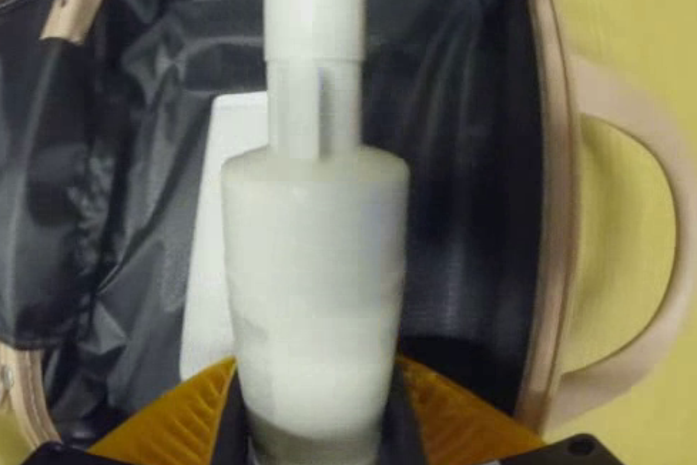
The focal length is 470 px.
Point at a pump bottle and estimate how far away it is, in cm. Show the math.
Position in the image: (312, 276)
Endpoints: (221, 192), (406, 219)
Size in pixels = sqrt((406 - 221)**2 + (219 - 192)**2) = 187 px
True size ~ 3.9 cm
Distance = focal length * true size / size in pixels = 470 * 3.9 / 187 = 9.8 cm
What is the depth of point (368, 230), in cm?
9.2
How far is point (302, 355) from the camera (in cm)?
9.7
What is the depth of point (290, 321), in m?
0.095
